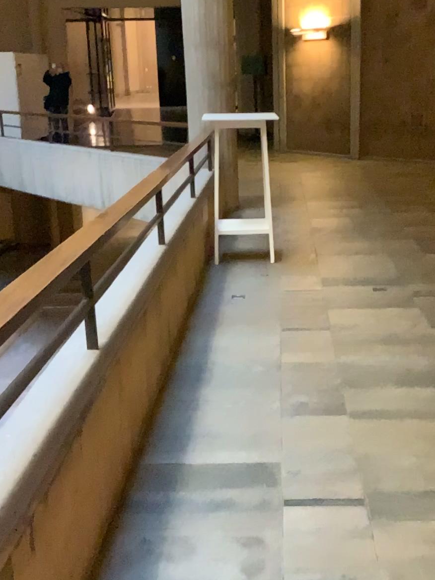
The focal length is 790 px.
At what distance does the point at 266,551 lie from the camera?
2634 millimetres

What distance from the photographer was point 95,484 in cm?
272

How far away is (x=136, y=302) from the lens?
359cm

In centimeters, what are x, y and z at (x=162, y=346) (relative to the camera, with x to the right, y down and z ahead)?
(-28, 29, 409)

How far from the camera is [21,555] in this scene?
76.4 inches

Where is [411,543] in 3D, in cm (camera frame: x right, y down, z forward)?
(64, 84, 262)

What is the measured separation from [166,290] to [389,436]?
1.51m

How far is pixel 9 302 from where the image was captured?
215 cm

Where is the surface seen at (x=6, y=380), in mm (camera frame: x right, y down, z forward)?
(-538, 230, 2075)

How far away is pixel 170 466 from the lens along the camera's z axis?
3.24 metres

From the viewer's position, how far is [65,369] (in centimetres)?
266

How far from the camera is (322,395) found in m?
3.81

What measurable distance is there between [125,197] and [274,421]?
1191mm

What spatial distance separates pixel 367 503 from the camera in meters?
2.88
